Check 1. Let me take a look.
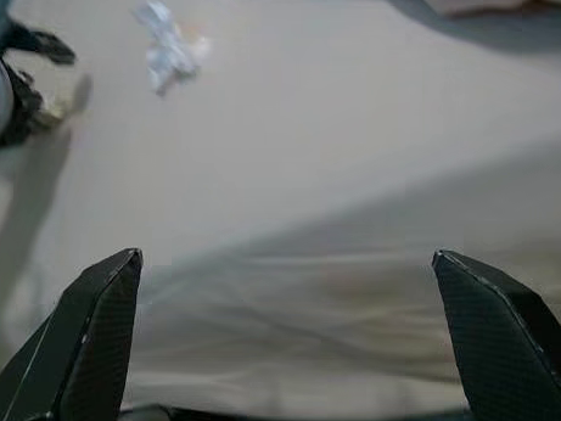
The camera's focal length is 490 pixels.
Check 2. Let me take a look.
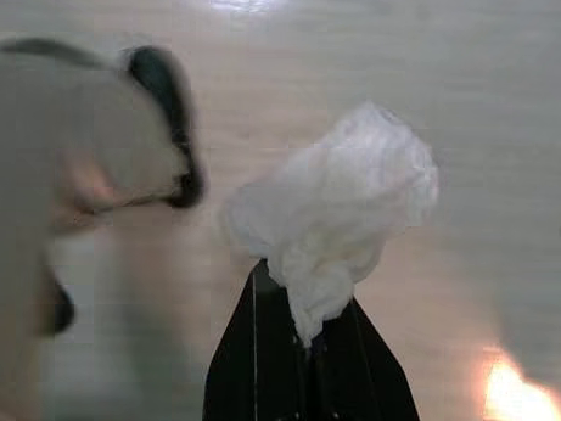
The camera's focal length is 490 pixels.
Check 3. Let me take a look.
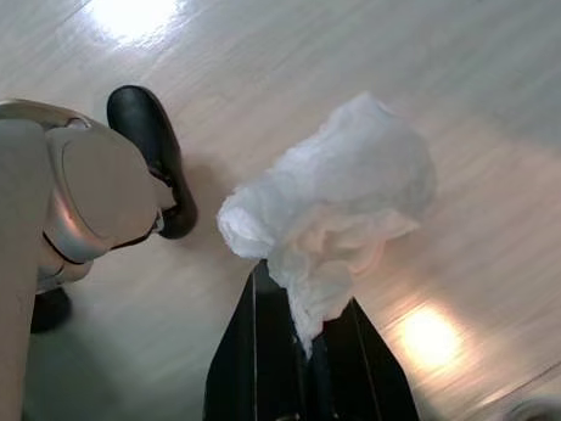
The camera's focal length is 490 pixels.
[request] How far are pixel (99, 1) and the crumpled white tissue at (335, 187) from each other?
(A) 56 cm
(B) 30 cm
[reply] A
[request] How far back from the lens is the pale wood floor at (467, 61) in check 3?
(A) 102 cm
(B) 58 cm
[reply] B
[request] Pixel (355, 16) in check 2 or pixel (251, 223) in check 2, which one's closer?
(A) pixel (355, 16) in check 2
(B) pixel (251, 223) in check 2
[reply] B
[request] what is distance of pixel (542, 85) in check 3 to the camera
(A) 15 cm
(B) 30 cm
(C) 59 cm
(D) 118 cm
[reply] C
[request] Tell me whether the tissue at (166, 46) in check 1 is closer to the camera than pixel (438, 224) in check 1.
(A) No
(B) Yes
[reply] A
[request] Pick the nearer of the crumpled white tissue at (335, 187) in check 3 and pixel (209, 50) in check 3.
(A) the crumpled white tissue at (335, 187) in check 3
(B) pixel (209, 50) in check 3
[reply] A
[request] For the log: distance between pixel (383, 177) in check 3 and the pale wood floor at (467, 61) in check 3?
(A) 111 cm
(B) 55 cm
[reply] B
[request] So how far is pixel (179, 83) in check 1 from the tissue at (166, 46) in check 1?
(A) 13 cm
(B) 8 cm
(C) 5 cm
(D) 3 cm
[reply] D
